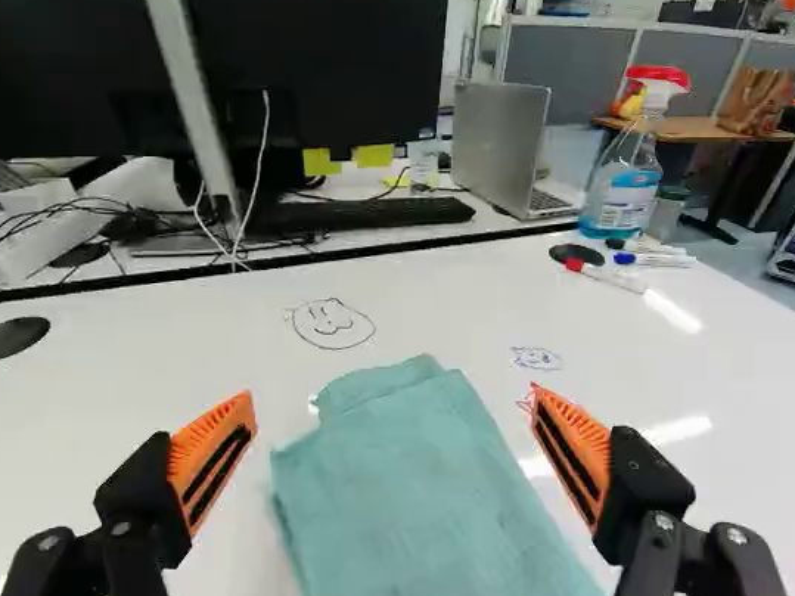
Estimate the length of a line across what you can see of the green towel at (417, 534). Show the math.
True size ≈ 18.3 cm
Edges: (297, 575), (537, 494)
Size in pixels = √((537 - 297)² + (575 - 494)²) = 253 px
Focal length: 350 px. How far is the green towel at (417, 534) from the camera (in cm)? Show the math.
Distance = focal length × true size / size in pixels = 350 × 18.3 / 253 = 25.3 cm
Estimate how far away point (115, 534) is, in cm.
10.0
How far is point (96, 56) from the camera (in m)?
0.417
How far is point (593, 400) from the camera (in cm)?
35.4
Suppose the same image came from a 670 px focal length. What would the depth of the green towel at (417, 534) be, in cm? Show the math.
Distance = focal length × true size / size in pixels = 670 × 18.3 / 253 = 48.5 cm
